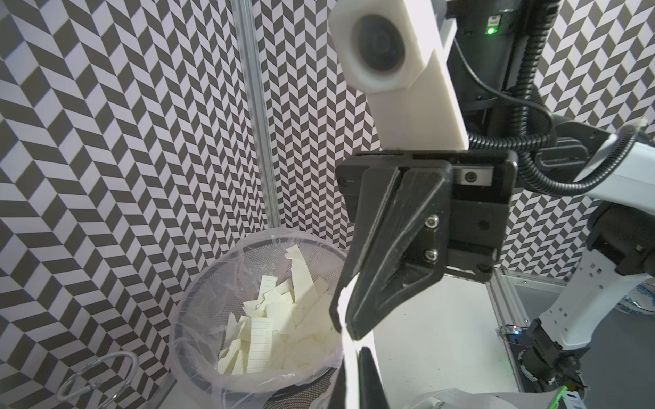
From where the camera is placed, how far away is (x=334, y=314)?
94 mm

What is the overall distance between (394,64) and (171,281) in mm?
531

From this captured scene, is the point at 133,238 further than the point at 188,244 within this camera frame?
No

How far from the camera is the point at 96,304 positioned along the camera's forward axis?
354 millimetres

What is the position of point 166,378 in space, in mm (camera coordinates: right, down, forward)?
(-322, 329, 477)

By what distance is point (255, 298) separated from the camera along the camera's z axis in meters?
0.394

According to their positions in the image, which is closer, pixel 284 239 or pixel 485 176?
pixel 485 176

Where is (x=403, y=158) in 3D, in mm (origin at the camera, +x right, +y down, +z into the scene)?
(45, -24, 132)

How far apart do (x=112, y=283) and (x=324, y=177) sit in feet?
1.655

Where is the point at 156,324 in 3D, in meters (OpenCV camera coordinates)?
(-0.315, 0.211, 0.447)

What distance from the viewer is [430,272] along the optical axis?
12.6 cm

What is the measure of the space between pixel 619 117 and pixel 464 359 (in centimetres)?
59.6

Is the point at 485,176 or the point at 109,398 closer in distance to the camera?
the point at 485,176

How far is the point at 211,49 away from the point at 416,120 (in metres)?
0.509

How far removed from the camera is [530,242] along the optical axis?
62.0cm

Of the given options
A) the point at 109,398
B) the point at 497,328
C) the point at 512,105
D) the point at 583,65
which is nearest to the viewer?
the point at 512,105

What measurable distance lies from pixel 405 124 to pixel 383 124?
14 mm

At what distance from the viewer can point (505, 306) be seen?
0.591 m

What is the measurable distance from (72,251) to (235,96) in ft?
1.314

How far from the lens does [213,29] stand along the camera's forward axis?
0.492m

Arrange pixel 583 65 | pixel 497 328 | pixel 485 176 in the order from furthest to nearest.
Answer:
1. pixel 497 328
2. pixel 583 65
3. pixel 485 176

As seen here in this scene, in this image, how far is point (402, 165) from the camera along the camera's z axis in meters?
0.124

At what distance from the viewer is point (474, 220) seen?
126 millimetres
